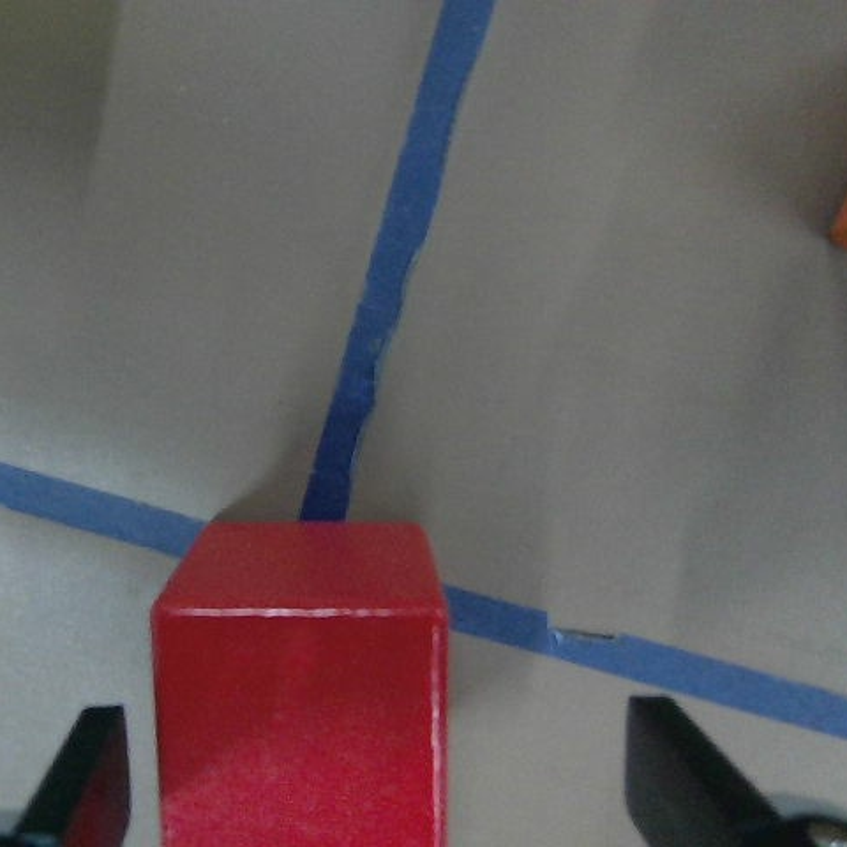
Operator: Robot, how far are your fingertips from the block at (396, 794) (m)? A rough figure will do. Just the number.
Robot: 0.02
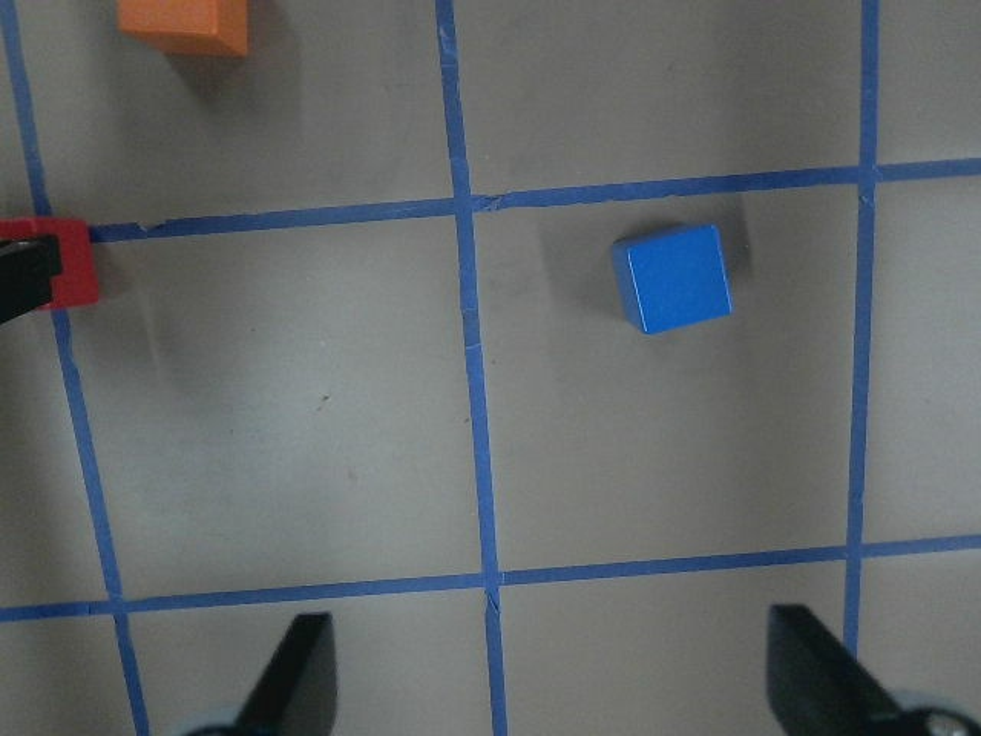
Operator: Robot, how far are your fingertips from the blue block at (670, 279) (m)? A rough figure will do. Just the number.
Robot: 0.25
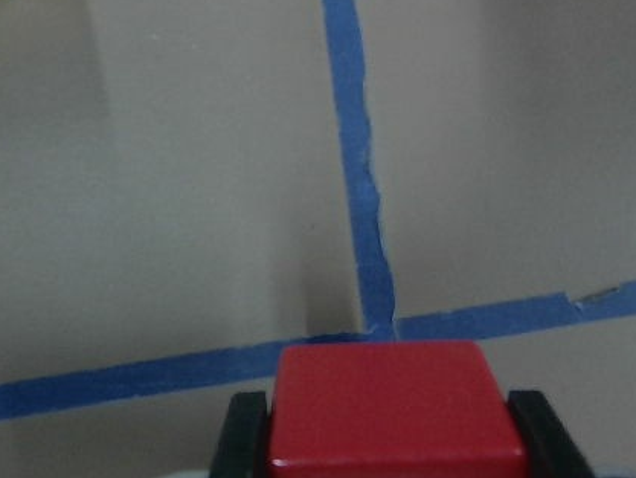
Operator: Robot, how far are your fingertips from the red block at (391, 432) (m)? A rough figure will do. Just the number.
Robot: 0.02
